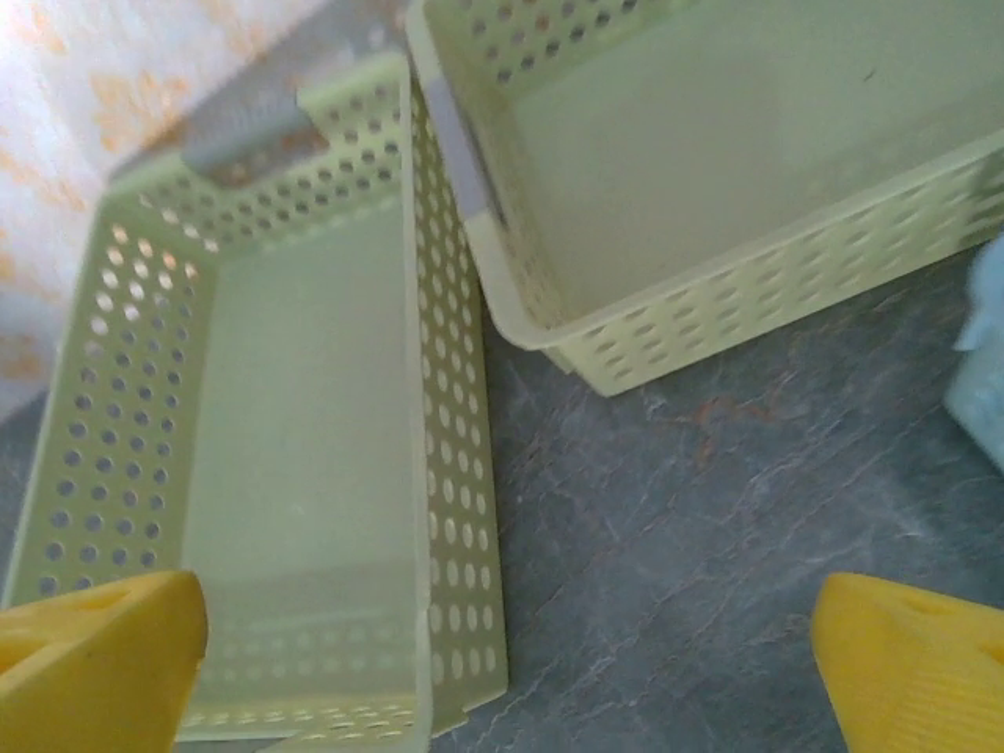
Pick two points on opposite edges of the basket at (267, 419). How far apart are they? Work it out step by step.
Actual size ≈ 21.4 cm
Edge pixels: (44, 429), (485, 396)
Apparent size = √((485 - 44)² + (429 - 396)²) = 442 px
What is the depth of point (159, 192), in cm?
34.5
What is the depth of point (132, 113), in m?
0.332
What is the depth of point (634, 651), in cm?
23.4
